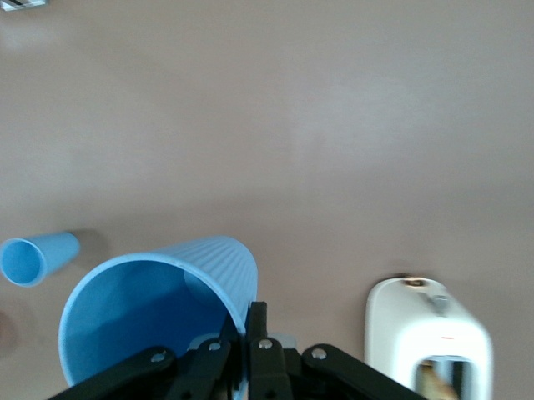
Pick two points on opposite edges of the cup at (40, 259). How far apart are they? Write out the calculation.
True span ≈ 7.5 cm
Endpoints: (37, 236), (43, 279)
Span in the image = √((43 − 37)² + (279 − 236)²) = 43 px
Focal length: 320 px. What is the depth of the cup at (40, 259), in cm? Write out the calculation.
Depth = focal length × true span / span in the image = 320 × 7.5 / 43 = 55.8 cm
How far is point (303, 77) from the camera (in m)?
0.553
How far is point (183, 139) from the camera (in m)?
0.589
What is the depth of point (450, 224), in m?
0.568
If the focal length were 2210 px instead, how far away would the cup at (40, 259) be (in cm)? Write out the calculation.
Depth = focal length × true span / span in the image = 2210 × 7.5 / 43 = 385.5 cm
